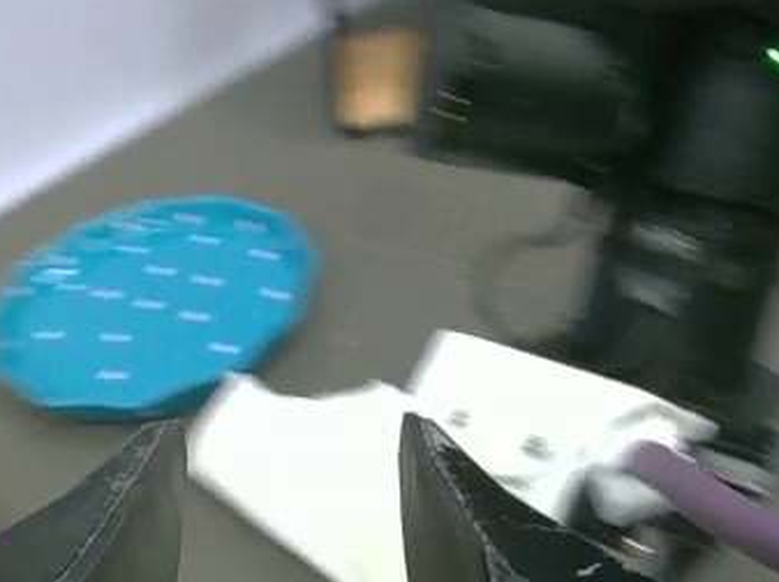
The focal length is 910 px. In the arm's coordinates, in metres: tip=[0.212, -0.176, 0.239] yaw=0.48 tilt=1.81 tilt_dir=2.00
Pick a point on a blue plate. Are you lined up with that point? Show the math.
Blue plate: at (160, 299)
Where the gripper would land if it went straight down: below the image
Offset right in the image ≈ -0.118 m
Offset up in the image ≈ 0.342 m
Image right, in the arm's axes = (cos(yaw), sin(yaw)) = (cos(0.48), sin(0.48)) = (0.887, 0.462)
Image up, in the arm's axes = (-sin(yaw), cos(yaw)) = (-0.462, 0.887)
Move = offset right * image right + offset up * image up = -0.118 * (0.887, 0.462) + 0.342 * (-0.462, 0.887) = (-0.263, 0.249) m
New position = tip + move = (0.212, -0.176) + (-0.263, 0.249) = (-0.051, 0.073) m
Distance to move = sqrt((-0.263)^2 + 0.249^2) = 0.362 m
Lined up (within 0.02 m)? 0.362 >= 0.02, so no
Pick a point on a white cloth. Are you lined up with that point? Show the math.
White cloth: at (303, 467)
Where the gripper would land if it went straight down: below the image
Offset right in the image ≈ -0.034 m
Offset up in the image ≈ 0.198 m
Image right, in the arm's axes = (cos(yaw), sin(yaw)) = (cos(0.48), sin(0.48)) = (0.887, 0.462)
Image up, in the arm's axes = (-sin(yaw), cos(yaw)) = (-0.462, 0.887)
Move = offset right * image right + offset up * image up = -0.034 * (0.887, 0.462) + 0.198 * (-0.462, 0.887) = (-0.122, 0.160) m
New position = tip + move = (0.212, -0.176) + (-0.122, 0.160) = (0.090, -0.016) m
Distance to move = sqrt((-0.122)^2 + 0.160^2) = 0.201 m
Lined up (within 0.02 m)? 0.201 >= 0.02, so no
